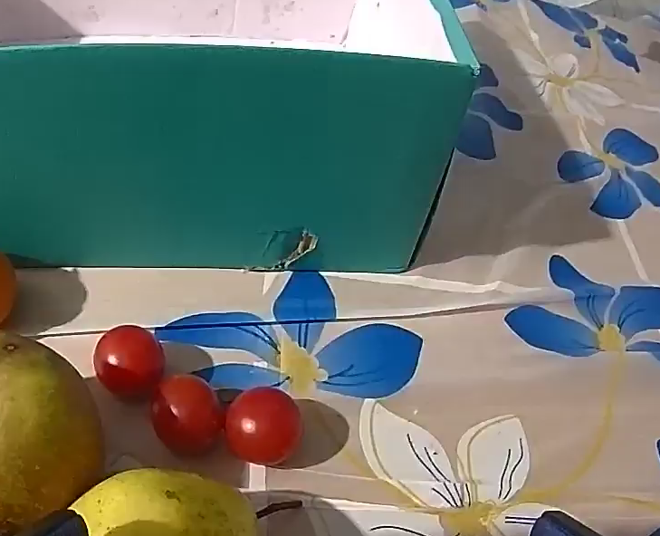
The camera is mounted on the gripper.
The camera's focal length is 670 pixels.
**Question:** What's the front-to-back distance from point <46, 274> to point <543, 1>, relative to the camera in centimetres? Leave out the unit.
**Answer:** 29.7

